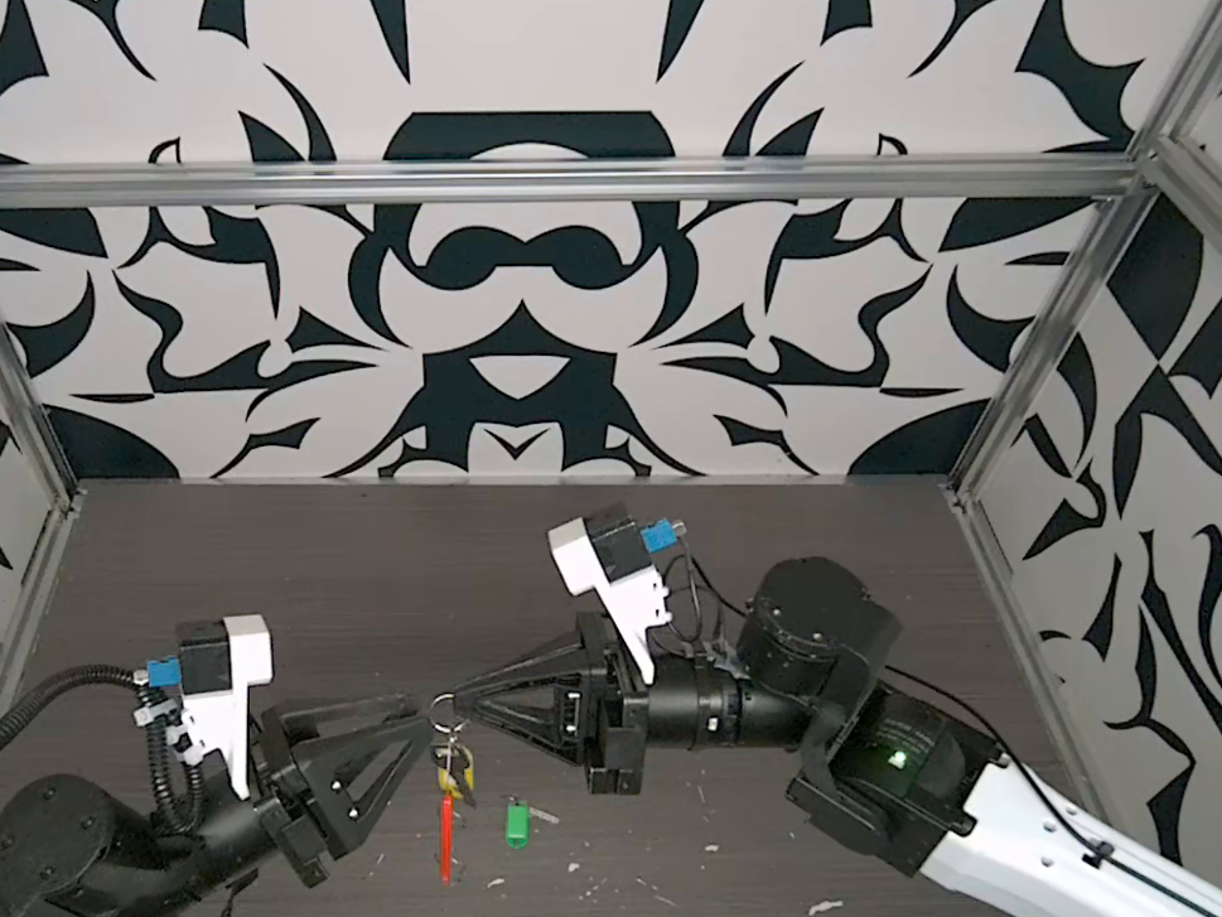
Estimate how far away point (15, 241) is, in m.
1.019
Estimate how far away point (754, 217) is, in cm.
100.1
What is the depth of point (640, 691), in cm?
49.3
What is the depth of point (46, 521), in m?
1.258
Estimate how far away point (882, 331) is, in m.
1.118
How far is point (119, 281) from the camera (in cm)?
105.7
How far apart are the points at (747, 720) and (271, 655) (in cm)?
25.9
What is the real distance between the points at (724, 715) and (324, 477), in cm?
85.1
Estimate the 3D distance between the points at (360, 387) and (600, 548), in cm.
72.9
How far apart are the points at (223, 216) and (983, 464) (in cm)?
96.9
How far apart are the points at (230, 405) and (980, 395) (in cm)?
92.1
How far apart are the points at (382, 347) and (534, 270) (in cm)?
20.2
